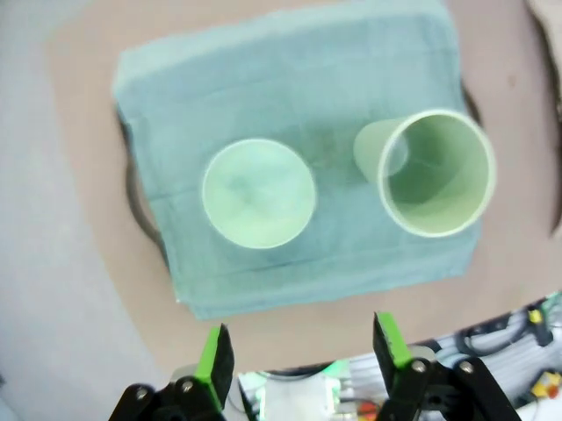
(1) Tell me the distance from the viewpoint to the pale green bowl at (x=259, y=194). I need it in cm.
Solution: 34.5
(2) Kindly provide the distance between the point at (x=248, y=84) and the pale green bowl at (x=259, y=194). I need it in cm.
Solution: 12.1
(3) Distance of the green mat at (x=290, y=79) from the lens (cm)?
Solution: 32.2
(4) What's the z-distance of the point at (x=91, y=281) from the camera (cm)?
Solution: 39.8
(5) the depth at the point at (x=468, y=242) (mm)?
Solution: 366
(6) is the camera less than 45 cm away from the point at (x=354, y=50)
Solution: yes
